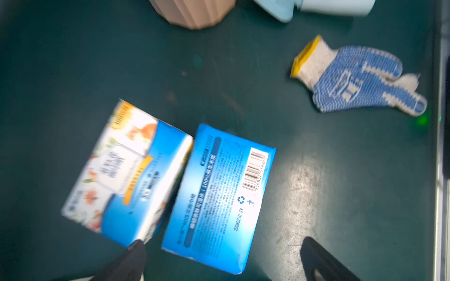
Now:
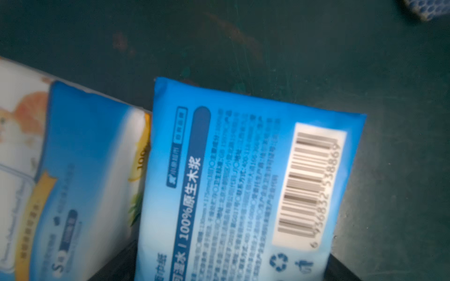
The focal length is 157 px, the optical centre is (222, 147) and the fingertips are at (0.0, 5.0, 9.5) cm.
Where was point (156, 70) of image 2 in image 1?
[188, 113]
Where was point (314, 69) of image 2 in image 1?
[269, 126]
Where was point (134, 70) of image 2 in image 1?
[176, 111]
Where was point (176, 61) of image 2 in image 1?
[199, 110]
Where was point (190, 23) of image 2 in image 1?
[210, 94]
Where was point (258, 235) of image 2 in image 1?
[234, 188]
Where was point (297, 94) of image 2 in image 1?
[260, 137]
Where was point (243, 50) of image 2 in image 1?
[235, 111]
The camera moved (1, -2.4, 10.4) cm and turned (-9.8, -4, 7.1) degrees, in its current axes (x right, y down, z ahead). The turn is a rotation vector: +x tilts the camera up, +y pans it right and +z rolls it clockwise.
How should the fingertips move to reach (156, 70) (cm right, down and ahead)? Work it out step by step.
In image 1: (188, 113)
Lens distortion: small
Without the rotation = (188, 113) rotated by (9.8, 4, -7.1) degrees = (192, 88)
Parallax in x = 192 - 156 = 36 px
Pixels from centre = 192 - 222 = -30 px
Depth = (focal length · move right - pixels from centre · move ahead) / parallax = (157 · 1 - (-30) · 10.4) / 36 = (157 - (-312)) / 36 = 469 / 36 = 13.0 cm
Right of the camera ≈ -5.5 cm
Down from the camera ≈ -6.0 cm
Offset = (right, down, depth) - fingertips = (-5.5, -6.0, 13.0) - (0.0, 5.0, 9.5) = (-5.5, -11.0, 3.5) cm
If I closed now, would that point be between the fingertips? no
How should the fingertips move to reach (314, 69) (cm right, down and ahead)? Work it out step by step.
In image 1: (269, 126)
Lens distortion: small
Without the rotation = (269, 126) rotated by (9.8, 4, -7.1) degrees = (279, 90)
Parallax in x = 279 - 314 = -35 px
Pixels from centre = 279 - 222 = 57 px
Depth = (focal length · move right - pixels from centre · move ahead) / parallax = (157 · 1 - 57 · 10.4) / (-35) = (157 - 592.8) / (-35) = -435.8 / (-35) = 12.5 cm
Right of the camera ≈ 7.3 cm
Down from the camera ≈ -5.8 cm
Offset = (right, down, depth) - fingertips = (7.3, -5.8, 12.5) - (0.0, 5.0, 9.5) = (7.3, -10.8, 3.0) cm
If I closed now, would that point be between the fingertips? no
